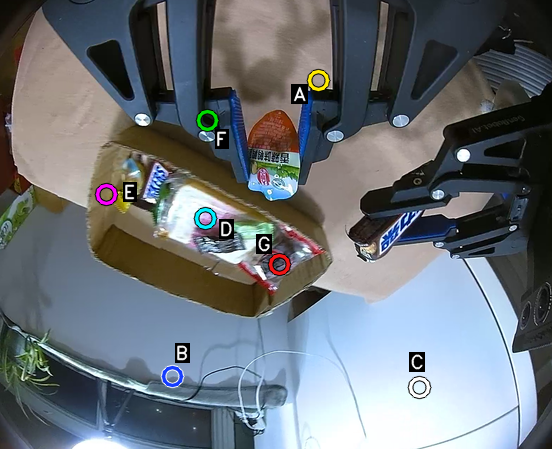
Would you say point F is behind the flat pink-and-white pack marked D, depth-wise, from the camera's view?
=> no
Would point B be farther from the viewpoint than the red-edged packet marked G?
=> yes
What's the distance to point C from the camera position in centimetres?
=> 26.9
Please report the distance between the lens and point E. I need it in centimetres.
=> 18.2
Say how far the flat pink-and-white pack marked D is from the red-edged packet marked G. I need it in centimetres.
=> 8.9
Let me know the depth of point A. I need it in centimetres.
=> 16.5
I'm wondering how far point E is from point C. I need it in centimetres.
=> 60.7
